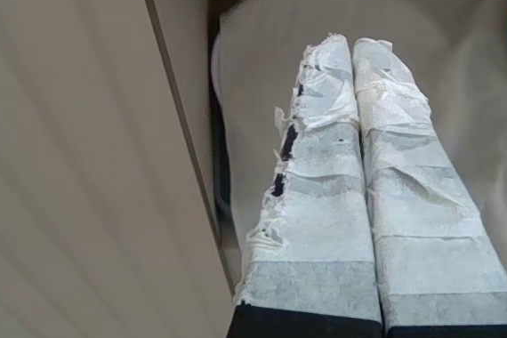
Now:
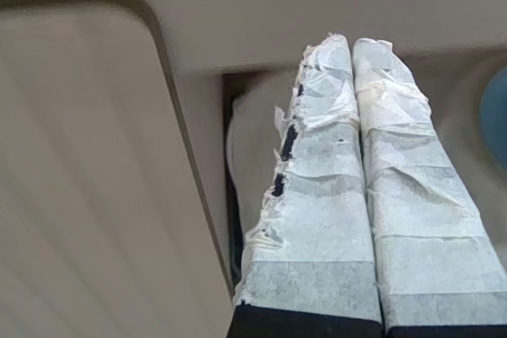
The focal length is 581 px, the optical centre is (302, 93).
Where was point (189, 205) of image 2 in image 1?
[149, 71]
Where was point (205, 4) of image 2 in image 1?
out of view
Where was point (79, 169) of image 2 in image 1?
out of view
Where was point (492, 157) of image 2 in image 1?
out of view
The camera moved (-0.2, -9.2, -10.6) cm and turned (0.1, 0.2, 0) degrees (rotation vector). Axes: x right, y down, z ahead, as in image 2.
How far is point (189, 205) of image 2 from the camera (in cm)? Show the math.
Match in image 1: (149, 71)
Lens distortion: small
Without the rotation = (149, 71) rotated by (-0.1, -0.2, 0) degrees = (147, 72)
Parallax in y = 72 - 205 = -133 px
Pixels from centre = 72 - 93 = -21 px
Depth = (focal length * move down - pixels from centre * move ahead) / parallax = (581 * (-9.2) - (-21) * (-10.6)) / (-133) = (-5345.2 - 222.6) / (-133) = -5567.8 / (-133) = 41.9 cm
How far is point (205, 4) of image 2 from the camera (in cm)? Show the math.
Match in image 1: out of view, so can't triangulate
Depth by eye ≈ 29.5 cm
